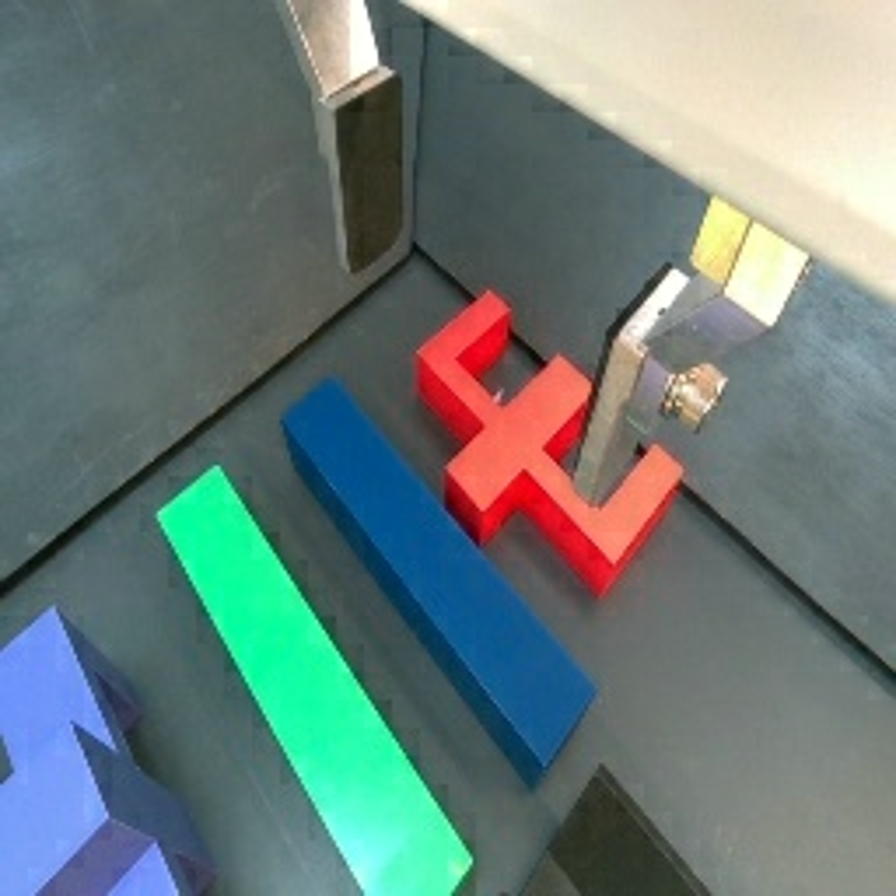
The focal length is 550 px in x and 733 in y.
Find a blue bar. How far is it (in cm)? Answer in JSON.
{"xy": [439, 579], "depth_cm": 27.0}
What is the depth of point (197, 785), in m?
0.261
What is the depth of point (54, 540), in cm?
32.1
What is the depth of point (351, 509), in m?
0.288
